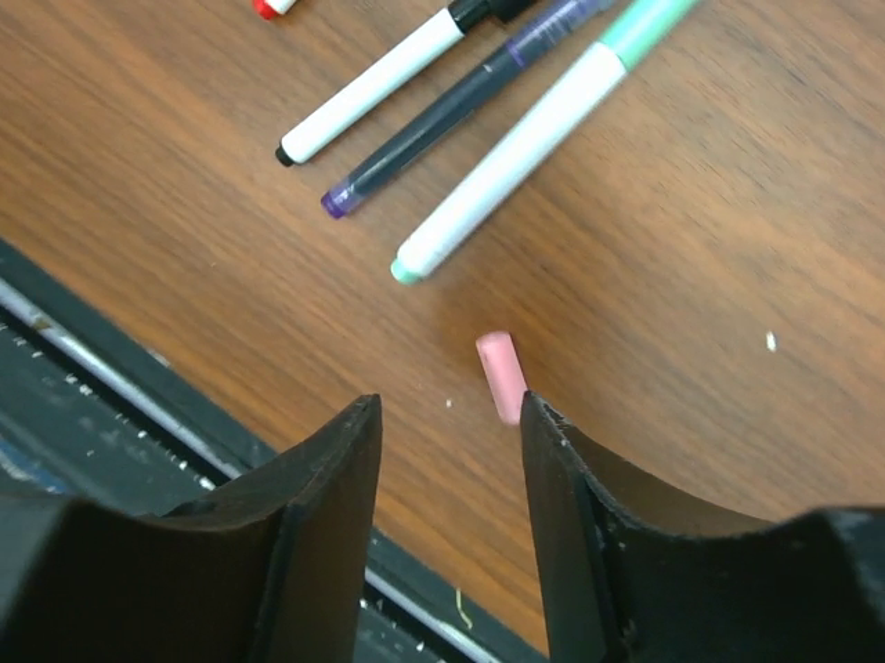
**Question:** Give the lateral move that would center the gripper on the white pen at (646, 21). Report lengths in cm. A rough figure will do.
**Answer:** Right 5 centimeters.

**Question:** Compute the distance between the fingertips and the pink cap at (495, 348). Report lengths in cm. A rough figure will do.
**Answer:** 4 centimeters.

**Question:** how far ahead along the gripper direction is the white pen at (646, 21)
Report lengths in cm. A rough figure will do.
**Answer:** 8 centimeters.

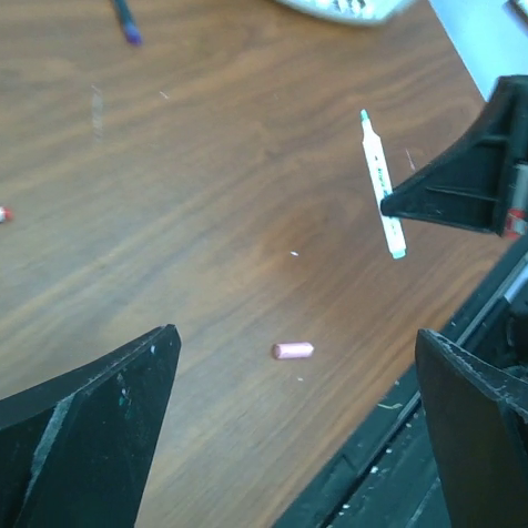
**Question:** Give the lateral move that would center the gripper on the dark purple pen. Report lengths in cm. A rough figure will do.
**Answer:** Left 14 centimeters.

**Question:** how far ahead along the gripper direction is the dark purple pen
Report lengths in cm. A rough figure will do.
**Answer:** 30 centimeters.

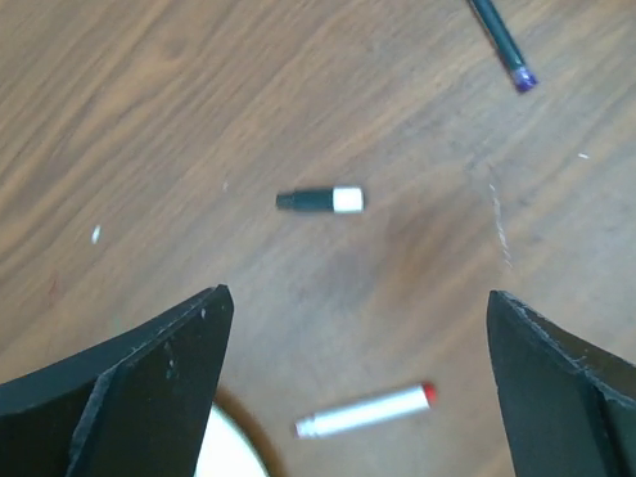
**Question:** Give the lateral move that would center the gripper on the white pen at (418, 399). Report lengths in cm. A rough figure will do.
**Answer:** Right 3 centimeters.

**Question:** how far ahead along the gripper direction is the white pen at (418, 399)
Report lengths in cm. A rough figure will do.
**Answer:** 3 centimeters.

